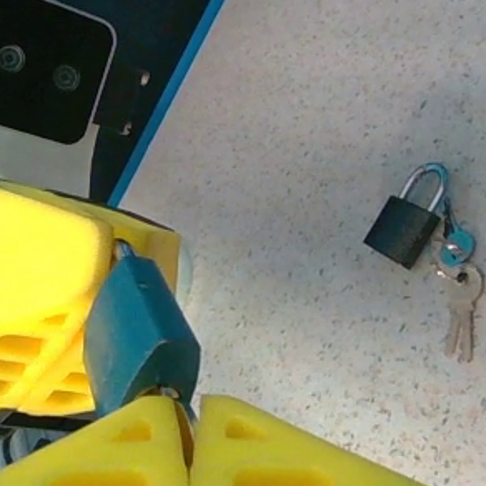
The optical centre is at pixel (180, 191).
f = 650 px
(1) If the camera's axes are x right, y down, z forward, what are the coordinates of the small black padlock relative to the camera, in mm?
Solution: (105, 16, 303)
(2) Tell me the x, y and z of the silver key as seen from the camera, in mm, with x right, y down, z forward.
Solution: (119, 37, 272)
